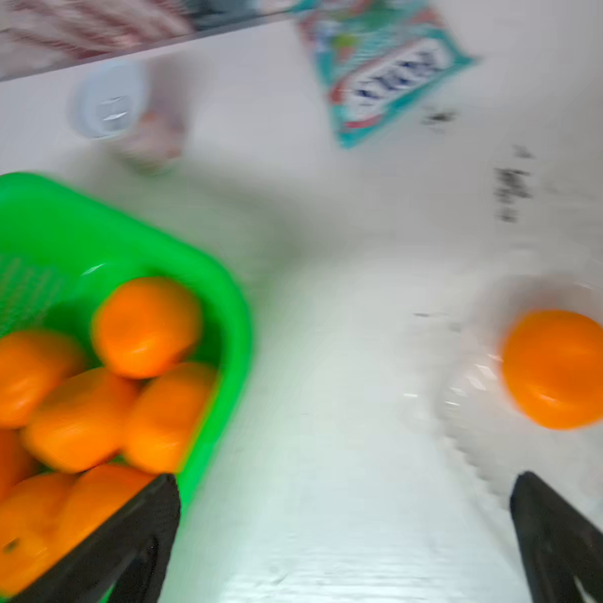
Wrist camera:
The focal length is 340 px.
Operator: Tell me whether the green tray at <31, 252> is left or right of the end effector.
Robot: left
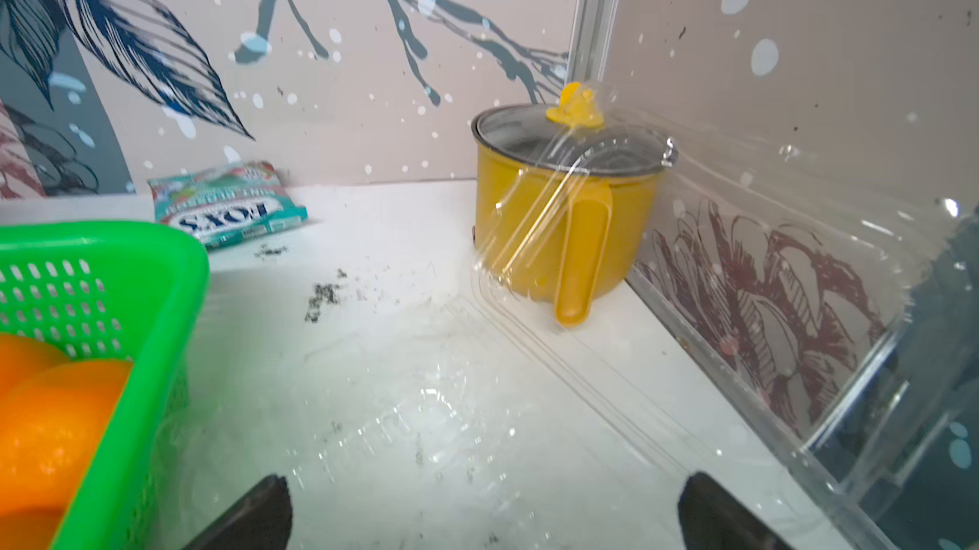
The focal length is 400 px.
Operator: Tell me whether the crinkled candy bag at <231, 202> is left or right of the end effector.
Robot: left
